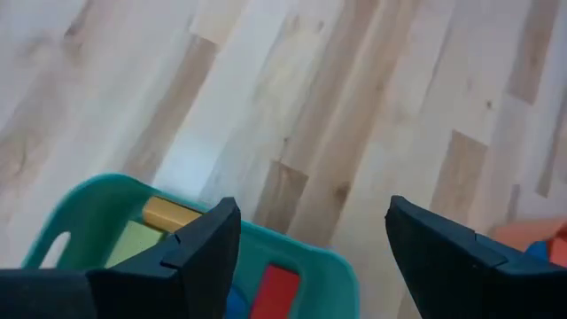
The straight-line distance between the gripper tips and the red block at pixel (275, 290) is 16.6 centimetres.
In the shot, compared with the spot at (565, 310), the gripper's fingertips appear higher.
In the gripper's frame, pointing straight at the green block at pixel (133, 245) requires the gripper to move down.
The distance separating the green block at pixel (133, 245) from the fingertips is 19.0 centimetres.
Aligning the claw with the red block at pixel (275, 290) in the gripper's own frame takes 1.9 centimetres left and 13.2 centimetres down.
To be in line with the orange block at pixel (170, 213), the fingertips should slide 10.3 centimetres left.
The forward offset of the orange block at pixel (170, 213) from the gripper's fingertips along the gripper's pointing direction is 10.3 centimetres.
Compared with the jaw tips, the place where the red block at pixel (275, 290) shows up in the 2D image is lower.
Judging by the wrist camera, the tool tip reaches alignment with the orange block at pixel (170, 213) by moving down.
